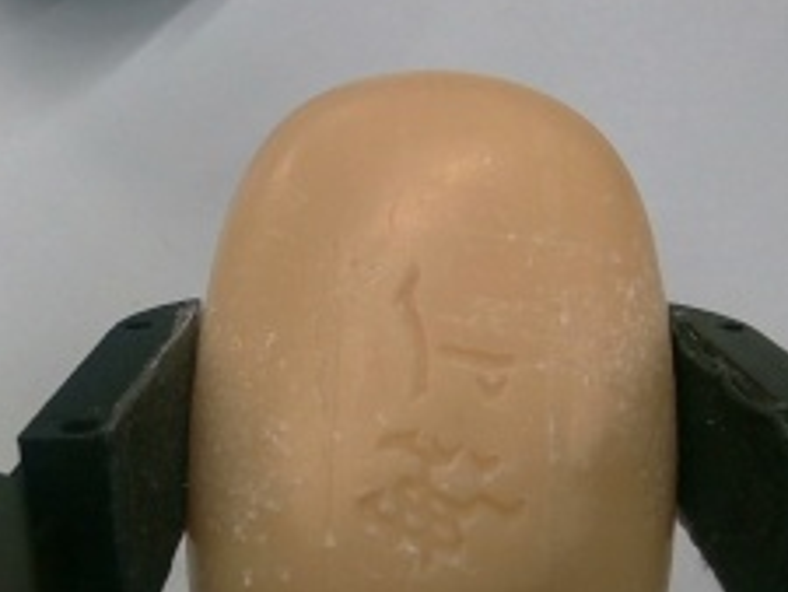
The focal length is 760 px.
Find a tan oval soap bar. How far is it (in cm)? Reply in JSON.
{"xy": [432, 488], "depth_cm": 8.1}
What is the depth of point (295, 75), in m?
0.226
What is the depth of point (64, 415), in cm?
7.6
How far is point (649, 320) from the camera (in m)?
0.094
